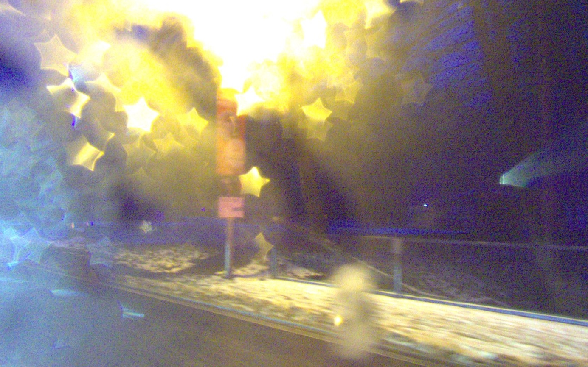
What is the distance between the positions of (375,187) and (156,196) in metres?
24.6

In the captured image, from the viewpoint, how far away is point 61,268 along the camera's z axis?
10341mm

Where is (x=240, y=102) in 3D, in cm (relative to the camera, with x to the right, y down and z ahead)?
(-116, -167, 905)

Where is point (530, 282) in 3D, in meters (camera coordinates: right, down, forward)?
(7.22, 2.96, 13.09)

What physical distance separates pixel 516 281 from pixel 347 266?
5819mm

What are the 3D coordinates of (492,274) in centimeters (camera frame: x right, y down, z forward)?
(518, 232, 1119)

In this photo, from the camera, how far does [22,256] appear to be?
12754 mm

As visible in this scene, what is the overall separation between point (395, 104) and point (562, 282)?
417 inches

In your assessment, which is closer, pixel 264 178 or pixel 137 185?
pixel 264 178

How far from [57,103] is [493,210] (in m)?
70.2

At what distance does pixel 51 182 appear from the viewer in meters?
61.9

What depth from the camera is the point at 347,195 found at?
58280mm

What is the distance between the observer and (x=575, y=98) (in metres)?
19.3

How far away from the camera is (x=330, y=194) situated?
12.8 meters

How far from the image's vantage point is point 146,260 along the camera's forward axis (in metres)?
10.8

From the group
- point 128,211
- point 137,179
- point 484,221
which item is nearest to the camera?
point 484,221

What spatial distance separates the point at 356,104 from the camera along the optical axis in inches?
680

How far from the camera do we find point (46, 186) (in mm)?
61739

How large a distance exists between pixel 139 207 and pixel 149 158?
1089 cm

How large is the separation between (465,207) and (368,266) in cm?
2964

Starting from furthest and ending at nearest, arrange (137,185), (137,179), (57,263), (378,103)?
1. (137,179)
2. (137,185)
3. (378,103)
4. (57,263)

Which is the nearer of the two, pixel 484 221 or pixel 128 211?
pixel 484 221

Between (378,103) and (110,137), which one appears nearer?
(378,103)
